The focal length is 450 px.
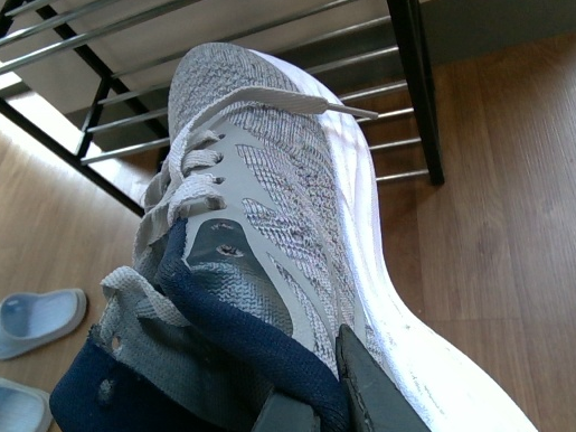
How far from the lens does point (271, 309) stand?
0.283 ft

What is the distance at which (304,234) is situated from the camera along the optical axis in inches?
4.73

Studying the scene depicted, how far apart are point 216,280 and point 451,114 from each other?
70.2 centimetres

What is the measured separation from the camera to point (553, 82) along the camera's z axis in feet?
2.204

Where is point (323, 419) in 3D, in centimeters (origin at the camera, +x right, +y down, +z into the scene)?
(0.6, 3.2, 6.9)

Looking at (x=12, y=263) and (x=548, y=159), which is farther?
(x=12, y=263)

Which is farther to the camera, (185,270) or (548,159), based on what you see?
(548,159)

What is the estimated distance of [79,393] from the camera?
10.6cm

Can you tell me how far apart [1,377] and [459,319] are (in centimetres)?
83.1

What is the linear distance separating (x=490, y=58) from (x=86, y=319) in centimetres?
84.0

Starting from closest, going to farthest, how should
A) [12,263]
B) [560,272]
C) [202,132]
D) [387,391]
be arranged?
1. [387,391]
2. [202,132]
3. [560,272]
4. [12,263]

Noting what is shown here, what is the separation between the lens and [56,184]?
43.06 inches

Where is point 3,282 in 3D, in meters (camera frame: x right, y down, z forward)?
(-0.628, 0.147, 0.975)

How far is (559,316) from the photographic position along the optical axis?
52.4cm

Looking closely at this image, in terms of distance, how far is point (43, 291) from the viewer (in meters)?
0.909

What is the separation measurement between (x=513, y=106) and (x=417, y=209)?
218 mm

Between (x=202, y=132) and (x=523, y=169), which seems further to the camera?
(x=523, y=169)

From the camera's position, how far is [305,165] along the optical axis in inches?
6.51

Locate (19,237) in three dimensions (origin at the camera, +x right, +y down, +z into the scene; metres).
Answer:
(-0.628, 0.051, 1.039)

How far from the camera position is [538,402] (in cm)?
49.2

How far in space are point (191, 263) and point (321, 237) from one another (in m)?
0.049

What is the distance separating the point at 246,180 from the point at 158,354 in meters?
0.054

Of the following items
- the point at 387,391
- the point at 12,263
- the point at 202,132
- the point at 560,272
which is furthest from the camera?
the point at 12,263
